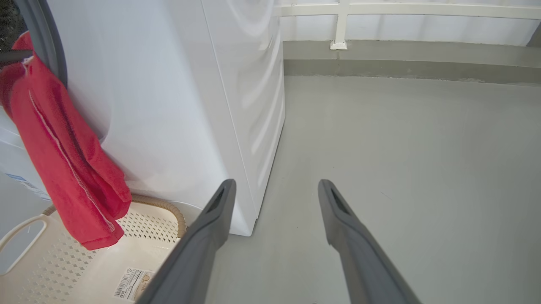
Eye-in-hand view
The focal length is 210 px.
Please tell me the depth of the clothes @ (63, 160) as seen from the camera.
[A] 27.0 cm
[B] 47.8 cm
A
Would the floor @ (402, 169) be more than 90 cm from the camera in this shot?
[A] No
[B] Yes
A
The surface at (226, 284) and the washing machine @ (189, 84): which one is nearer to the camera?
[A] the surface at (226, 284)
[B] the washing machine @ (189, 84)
B
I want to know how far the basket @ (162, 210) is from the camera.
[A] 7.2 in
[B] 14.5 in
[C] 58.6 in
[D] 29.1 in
B
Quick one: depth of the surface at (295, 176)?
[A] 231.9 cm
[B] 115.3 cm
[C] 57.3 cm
C
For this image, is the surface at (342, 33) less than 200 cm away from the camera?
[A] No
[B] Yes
B
